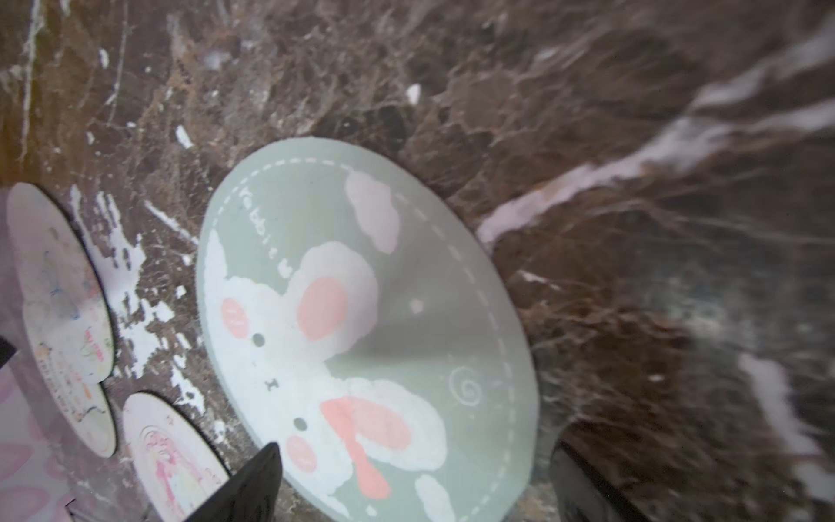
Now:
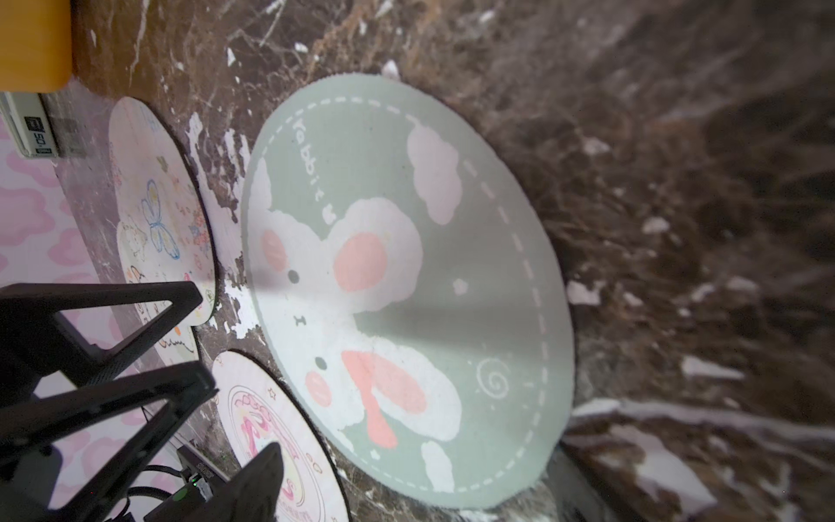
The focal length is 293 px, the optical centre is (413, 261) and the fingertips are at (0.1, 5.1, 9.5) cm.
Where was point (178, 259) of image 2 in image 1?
[78, 318]
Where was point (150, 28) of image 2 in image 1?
[32, 125]
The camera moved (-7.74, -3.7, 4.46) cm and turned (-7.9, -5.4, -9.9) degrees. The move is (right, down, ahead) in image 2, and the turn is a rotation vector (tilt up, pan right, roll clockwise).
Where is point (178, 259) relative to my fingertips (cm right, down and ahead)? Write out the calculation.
Same point in image 1: (78, 318)
Lens distortion: small
Corrected for the turn = (78, 318) rotated by (7.9, 5.4, 9.9) degrees = (136, 224)
Parallax in x = 136 − 178 = -42 px
Pixels from centre = 136 − 413 = -277 px
Depth = (focal length × move right − pixels from centre × move ahead) ÷ parallax = (293 × (-7.74) − (-277) × 4.46) ÷ (-42) = (-2267.82 − (-1235.42)) ÷ (-42) = -1032.4 ÷ (-42) = 24.6 cm
Right of the camera ≈ -19.9 cm
Down from the camera ≈ -0.2 cm
Offset = (right, down, depth) − fingertips = (-19.9, -0.2, 24.6) − (0.1, 5.1, 9.5) = (-20.0, -5.3, 15.1) cm
Between the fingers? no
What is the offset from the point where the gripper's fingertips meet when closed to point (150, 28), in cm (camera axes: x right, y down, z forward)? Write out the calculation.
Same point in image 1: (32, 125)
Lens distortion: small
Corrected for the turn = (32, 125) rotated by (7.9, 5.4, 9.9) degrees = (100, 29)
Parallax in x = 100 − 150 = -50 px
Pixels from centre = 100 − 413 = -313 px
Depth = (focal length × move right − pixels from centre × move ahead) ÷ parallax = (293 × (-7.74) − (-313) × 4.46) ÷ (-50) = (-2267.82 − (-1395.98)) ÷ (-50) = -871.84 ÷ (-50) = 17.4 cm
Right of the camera ≈ -15.7 cm
Down from the camera ≈ -12.9 cm
Offset = (right, down, depth) − fingertips = (-15.7, -12.9, 17.4) − (0.1, 5.1, 9.5) = (-15.8, -18.0, 7.9) cm
Between the fingers? no
